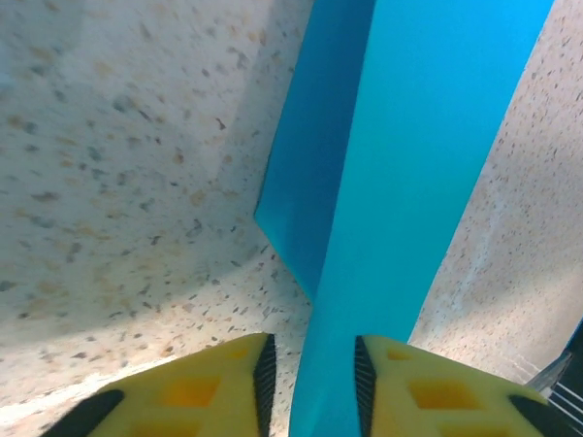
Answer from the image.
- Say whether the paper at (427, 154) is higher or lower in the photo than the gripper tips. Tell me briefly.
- In the photo, the paper at (427, 154) appears higher than the gripper tips.
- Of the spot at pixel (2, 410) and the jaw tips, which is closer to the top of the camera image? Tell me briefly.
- The jaw tips are closer to the top edge than the spot at pixel (2, 410).
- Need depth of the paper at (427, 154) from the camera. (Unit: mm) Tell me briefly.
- Maybe 138 millimeters.
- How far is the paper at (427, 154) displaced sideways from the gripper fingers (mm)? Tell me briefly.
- It comes to 40 millimeters to the right.
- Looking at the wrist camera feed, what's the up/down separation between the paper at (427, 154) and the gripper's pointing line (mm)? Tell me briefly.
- Offset is 29 millimeters up.
